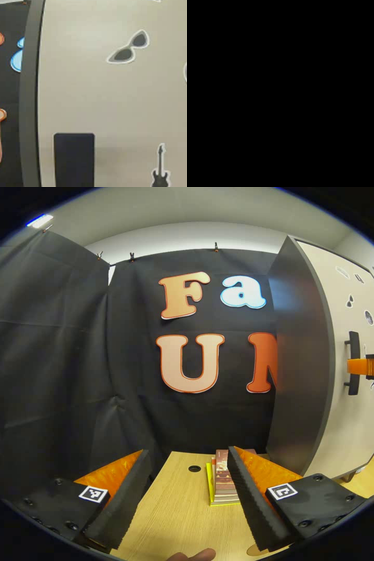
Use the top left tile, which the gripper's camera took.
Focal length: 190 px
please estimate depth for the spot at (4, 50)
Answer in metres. It's roughly 0.754 m from the lens.
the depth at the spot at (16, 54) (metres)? The depth is 0.767 m.
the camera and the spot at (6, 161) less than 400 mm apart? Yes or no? no
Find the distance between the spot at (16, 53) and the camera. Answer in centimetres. About 76.9 cm from the camera.
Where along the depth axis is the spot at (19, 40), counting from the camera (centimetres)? Approximately 79.7 cm.
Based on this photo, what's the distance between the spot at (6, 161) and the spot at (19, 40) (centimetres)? Just about 60.7 cm.
